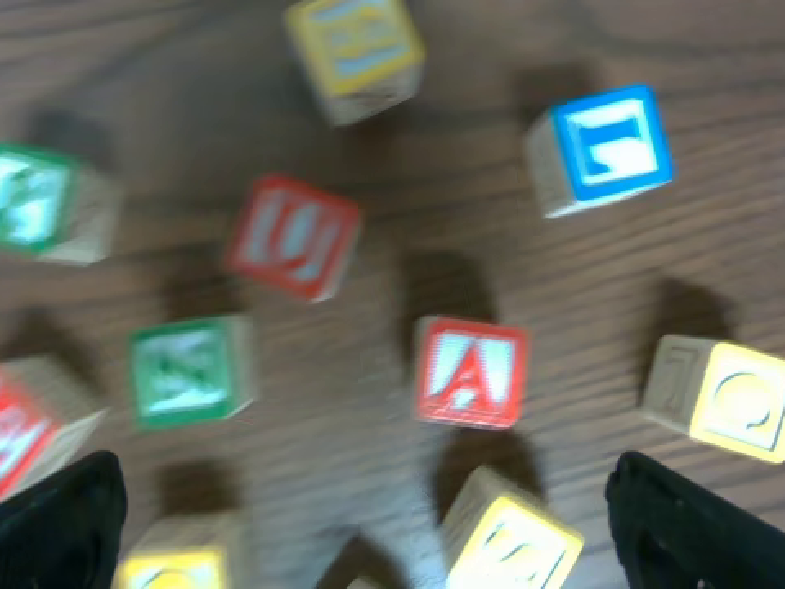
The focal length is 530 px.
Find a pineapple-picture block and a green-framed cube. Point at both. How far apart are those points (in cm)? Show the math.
Pineapple-picture block: at (40, 203), depth ≈ 15.8 cm
Green-framed cube: at (192, 354), depth ≈ 15.7 cm
Difference in the image plane ≈ 6.4 cm
Depth difference = 15.8 − 15.7 = 0.1 cm
Straight-line distance = √(difference in the image plane² + depth difference²) = √(6.4² + 0.1²) = 6.4 cm
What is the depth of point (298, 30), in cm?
15.9
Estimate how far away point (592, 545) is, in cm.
18.5
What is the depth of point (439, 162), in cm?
18.8
